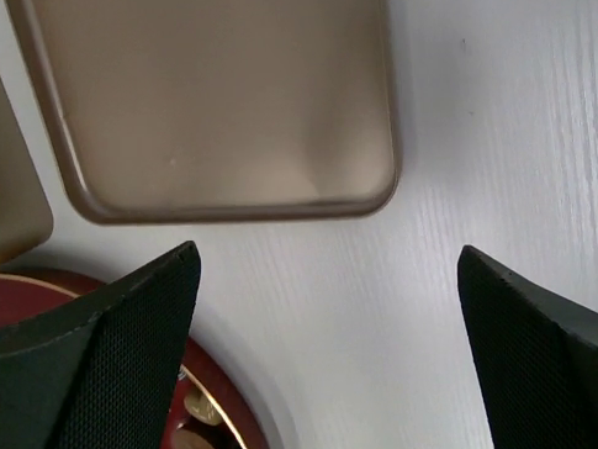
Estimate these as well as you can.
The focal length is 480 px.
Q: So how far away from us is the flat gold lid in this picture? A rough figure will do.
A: It's roughly 225mm from the lens.
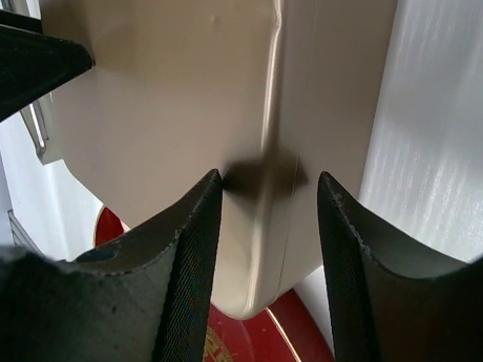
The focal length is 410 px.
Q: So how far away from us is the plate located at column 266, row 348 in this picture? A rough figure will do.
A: It's roughly 269mm from the lens.
